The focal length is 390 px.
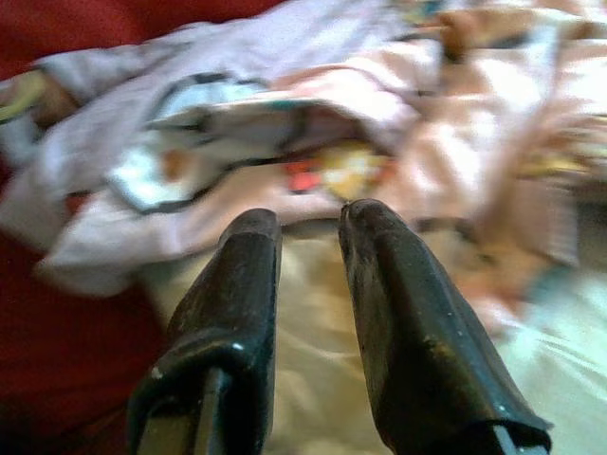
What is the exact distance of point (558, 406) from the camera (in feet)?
0.72

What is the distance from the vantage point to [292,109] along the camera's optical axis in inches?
11.91

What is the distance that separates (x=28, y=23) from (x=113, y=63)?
7.3 centimetres

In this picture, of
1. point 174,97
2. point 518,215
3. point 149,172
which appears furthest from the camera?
point 174,97

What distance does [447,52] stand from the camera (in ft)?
1.15

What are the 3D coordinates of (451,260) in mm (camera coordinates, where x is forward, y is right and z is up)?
(262, 107, -25)

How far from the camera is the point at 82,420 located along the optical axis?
0.78 m

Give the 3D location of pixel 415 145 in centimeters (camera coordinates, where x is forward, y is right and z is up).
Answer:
(29.1, 9.1, 6.1)

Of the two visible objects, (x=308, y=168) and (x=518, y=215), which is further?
(x=308, y=168)

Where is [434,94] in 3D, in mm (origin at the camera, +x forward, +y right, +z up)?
(329, 119, 113)

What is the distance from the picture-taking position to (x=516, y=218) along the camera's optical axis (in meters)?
0.25

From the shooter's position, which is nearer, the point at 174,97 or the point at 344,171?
the point at 344,171

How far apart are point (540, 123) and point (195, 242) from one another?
10.76 inches

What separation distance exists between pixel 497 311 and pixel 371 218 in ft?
0.67

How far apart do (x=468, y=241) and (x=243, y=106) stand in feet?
0.64

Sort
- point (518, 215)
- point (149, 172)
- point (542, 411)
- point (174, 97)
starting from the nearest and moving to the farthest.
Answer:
point (542, 411) → point (518, 215) → point (149, 172) → point (174, 97)

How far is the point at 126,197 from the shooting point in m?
0.30

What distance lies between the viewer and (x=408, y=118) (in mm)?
321

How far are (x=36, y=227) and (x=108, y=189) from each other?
0.14 metres

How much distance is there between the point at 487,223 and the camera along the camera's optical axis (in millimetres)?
261

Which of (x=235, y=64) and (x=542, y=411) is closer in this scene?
(x=542, y=411)

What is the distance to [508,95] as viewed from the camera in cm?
28.4

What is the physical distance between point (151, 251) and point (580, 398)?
0.31 metres
